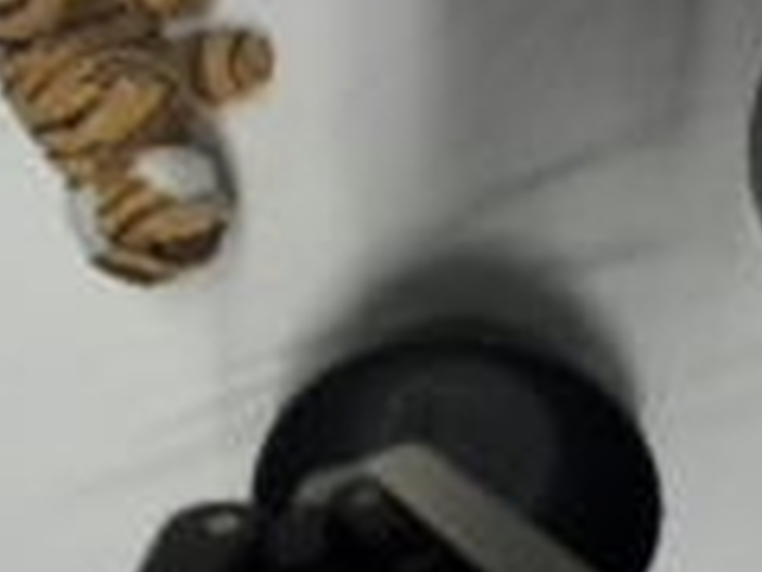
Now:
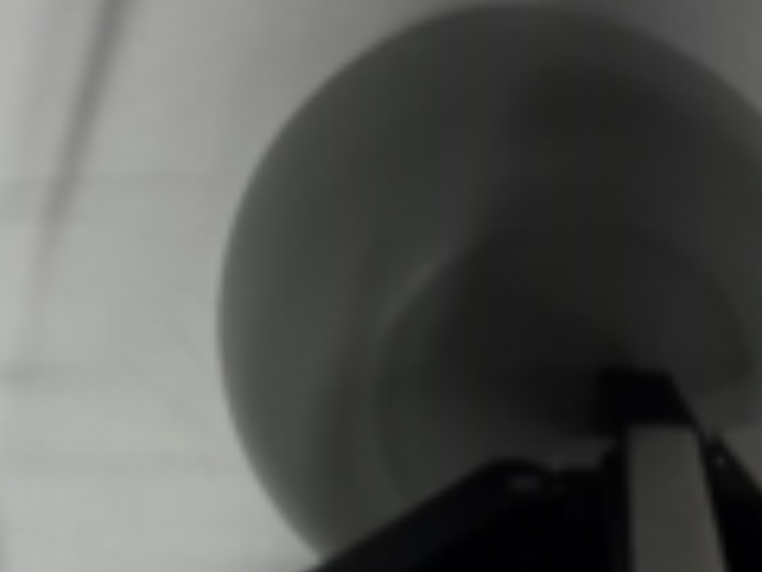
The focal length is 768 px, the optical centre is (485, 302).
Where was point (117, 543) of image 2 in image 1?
[704, 340]
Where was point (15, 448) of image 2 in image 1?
[639, 294]
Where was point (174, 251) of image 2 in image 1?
[717, 148]
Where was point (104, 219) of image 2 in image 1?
[674, 140]
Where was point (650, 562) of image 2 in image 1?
on the gripper
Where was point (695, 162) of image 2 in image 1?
out of view
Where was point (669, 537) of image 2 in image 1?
on the gripper
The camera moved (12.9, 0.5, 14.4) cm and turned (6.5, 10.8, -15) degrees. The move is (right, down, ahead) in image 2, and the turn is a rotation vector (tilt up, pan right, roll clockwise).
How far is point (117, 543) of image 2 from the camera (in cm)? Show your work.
Match in image 1: (704, 340)
Lens distortion: small
With the camera's turn undone = (704, 340) rotated by (-6.5, -10.8, 15) degrees = (529, 461)
Parallax in x = 529 - 117 = 412 px
Pixels from centre = 529 - 485 = 44 px
Depth = (focal length * move right - pixels from centre * move ahead) / parallax = (768 * 12.9 - 44 * 14.4) / 412 = (9907.2 - 633.6) / 412 = 9273.6 / 412 = 22.5 cm
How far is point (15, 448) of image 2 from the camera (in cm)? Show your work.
Match in image 1: (639, 294)
Lens distortion: small
With the camera's turn undone = (639, 294) rotated by (-6.5, -10.8, 15) degrees = (480, 401)
Parallax in x = 480 - 15 = 465 px
Pixels from centre = 480 - 485 = -5 px
Depth = (focal length * move right - pixels from centre * move ahead) / parallax = (768 * 12.9 - (-5) * 14.4) / 465 = (9907.2 - (-72)) / 465 = 9979.2 / 465 = 21.5 cm
